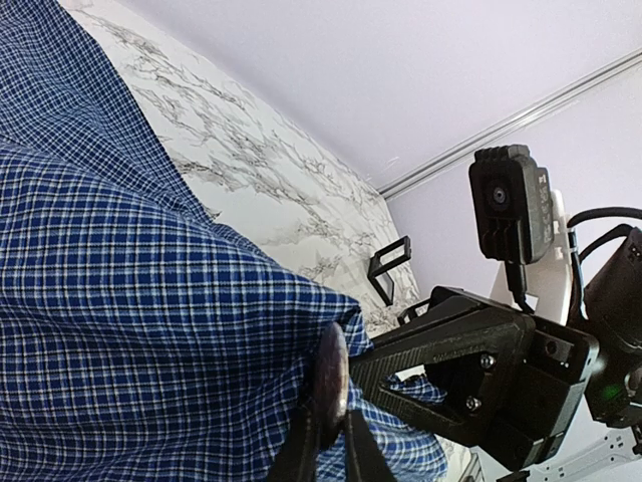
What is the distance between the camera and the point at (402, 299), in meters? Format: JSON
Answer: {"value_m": 0.66}
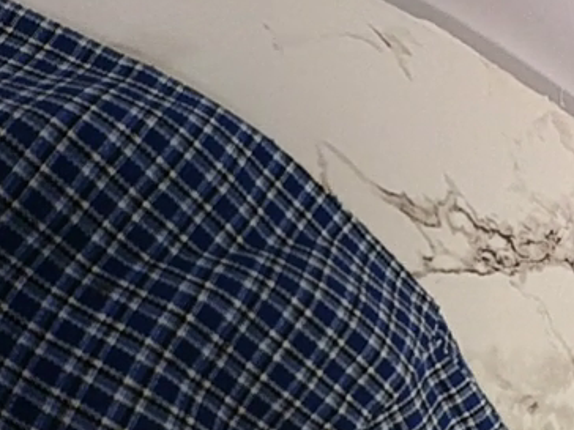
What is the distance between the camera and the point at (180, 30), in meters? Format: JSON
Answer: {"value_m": 0.12}
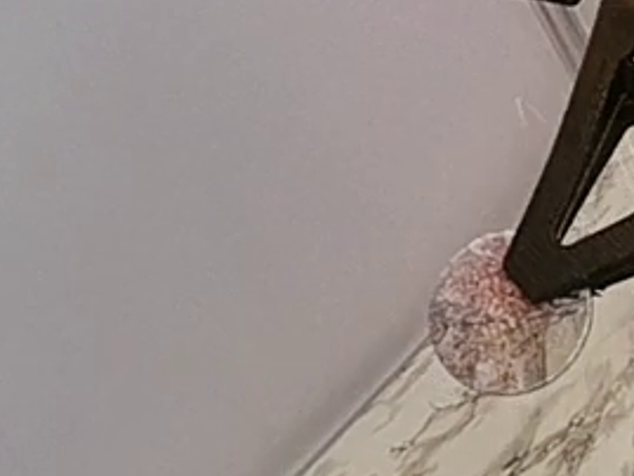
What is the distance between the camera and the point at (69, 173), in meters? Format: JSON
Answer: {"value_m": 0.62}
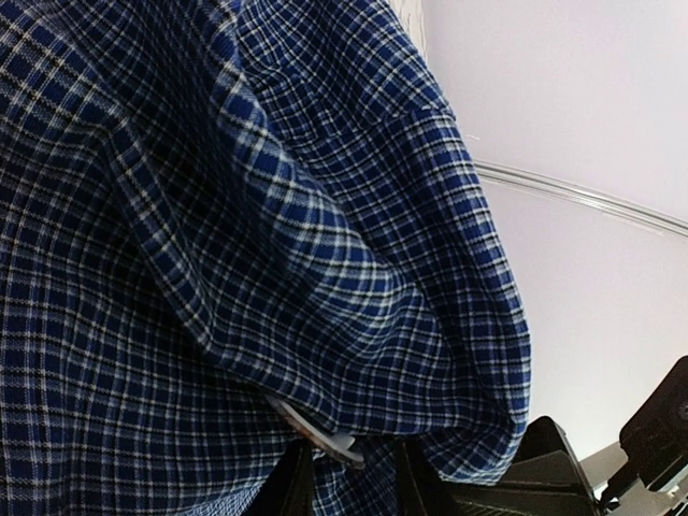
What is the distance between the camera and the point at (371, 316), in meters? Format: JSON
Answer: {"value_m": 0.09}
